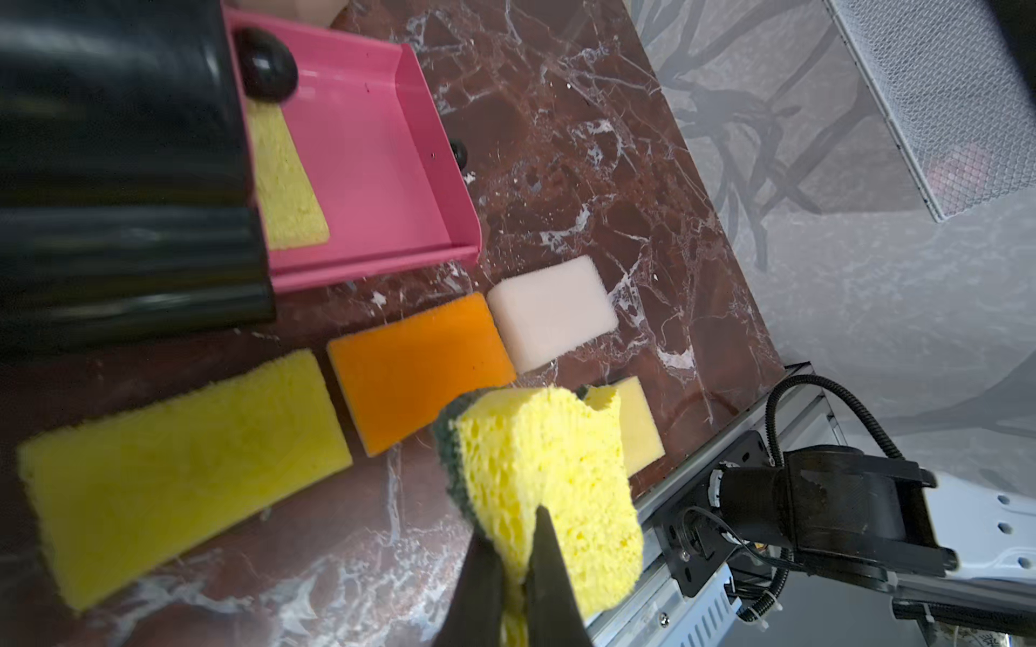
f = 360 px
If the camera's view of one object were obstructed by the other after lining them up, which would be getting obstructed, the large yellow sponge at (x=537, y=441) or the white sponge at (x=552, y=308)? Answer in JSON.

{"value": "the white sponge"}

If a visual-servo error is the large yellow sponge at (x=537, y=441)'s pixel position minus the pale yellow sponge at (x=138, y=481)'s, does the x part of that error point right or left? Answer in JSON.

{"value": "right"}

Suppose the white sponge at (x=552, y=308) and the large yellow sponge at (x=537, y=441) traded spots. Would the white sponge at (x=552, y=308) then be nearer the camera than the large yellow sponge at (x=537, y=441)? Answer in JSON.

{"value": "yes"}

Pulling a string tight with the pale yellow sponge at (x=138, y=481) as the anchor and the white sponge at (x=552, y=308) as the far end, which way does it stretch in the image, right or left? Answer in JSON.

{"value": "right"}

